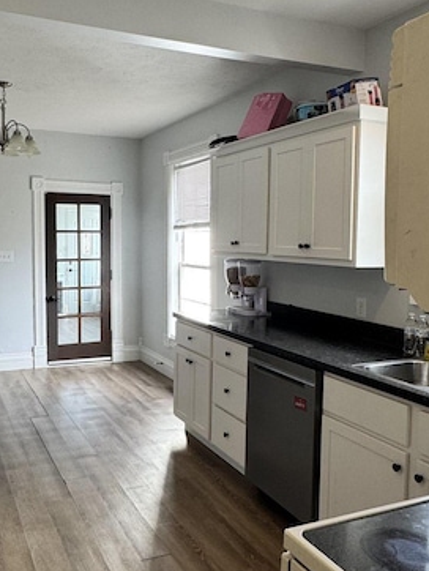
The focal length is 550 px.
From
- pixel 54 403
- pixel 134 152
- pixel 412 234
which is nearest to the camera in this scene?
pixel 412 234

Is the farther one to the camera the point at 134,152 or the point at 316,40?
the point at 134,152

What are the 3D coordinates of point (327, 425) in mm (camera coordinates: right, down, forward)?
(497, 632, 2613)

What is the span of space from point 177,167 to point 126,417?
2565 mm

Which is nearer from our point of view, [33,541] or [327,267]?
[33,541]

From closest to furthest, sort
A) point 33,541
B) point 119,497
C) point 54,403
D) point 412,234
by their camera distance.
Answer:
1. point 412,234
2. point 33,541
3. point 119,497
4. point 54,403

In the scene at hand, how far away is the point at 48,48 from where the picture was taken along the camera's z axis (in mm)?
3238

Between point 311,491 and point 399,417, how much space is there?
2.41ft

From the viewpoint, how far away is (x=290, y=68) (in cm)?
383

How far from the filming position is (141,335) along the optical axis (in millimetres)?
6619

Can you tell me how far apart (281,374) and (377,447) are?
70 centimetres

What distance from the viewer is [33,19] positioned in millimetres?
2317

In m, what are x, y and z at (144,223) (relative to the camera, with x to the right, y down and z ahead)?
(-0.87, -0.76, 6.43)

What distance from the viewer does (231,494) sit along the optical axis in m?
3.20

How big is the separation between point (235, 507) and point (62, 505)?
0.94 m

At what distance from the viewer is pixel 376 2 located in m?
2.89

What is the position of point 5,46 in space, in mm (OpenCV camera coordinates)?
(-1306, -1486, 3201)

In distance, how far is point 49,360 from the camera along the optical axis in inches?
243

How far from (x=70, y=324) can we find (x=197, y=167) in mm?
2426

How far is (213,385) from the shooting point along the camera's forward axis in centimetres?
356

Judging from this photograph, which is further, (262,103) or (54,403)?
(54,403)

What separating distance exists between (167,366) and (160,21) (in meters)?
3.99

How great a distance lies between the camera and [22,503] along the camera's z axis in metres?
2.96
